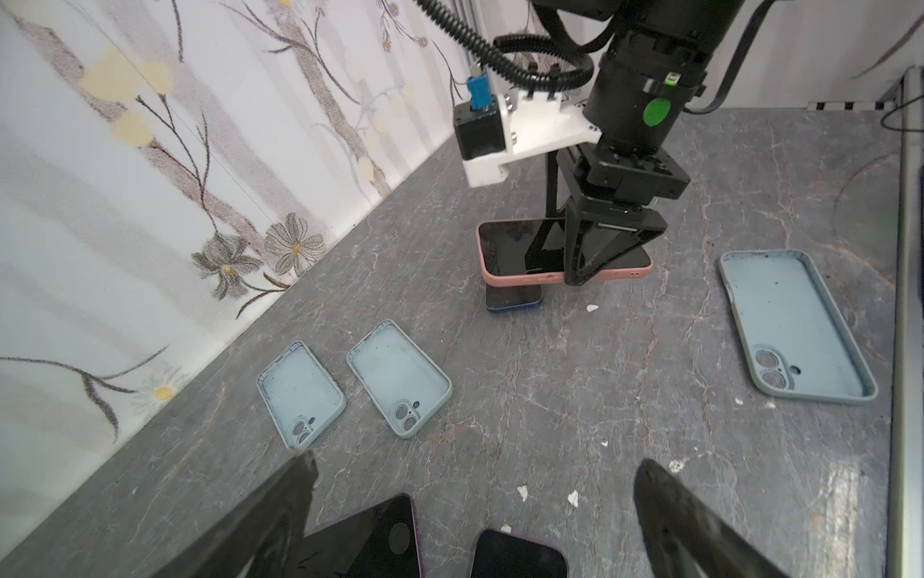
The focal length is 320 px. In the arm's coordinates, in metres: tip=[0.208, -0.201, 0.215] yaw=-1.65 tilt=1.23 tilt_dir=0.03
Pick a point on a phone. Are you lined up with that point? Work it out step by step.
Phone: at (521, 247)
Spot straight below the gripper: (553, 552)
Gap right in the image: about 0.018 m (as if seen from straight overhead; perspective puts the point's pixel left of the landing spot)
Gap up in the image: about 0.196 m
Image right, in the arm's axes = (cos(yaw), sin(yaw)) = (cos(-1.65), sin(-1.65)) = (-0.079, -0.997)
Image up, in the arm's axes = (-sin(yaw), cos(yaw)) = (0.997, -0.079)
Move = gap right * image right + gap up * image up = 0.018 * (-0.079, -0.997) + 0.196 * (0.997, -0.079) = (0.194, -0.033) m
New position = tip + move = (0.208, -0.201) + (0.194, -0.033) = (0.402, -0.234) m
Distance to move = sqrt(0.194^2 + (-0.033)^2) = 0.197 m
Lined up (within 0.02 m)? 0.197 >= 0.02, so no
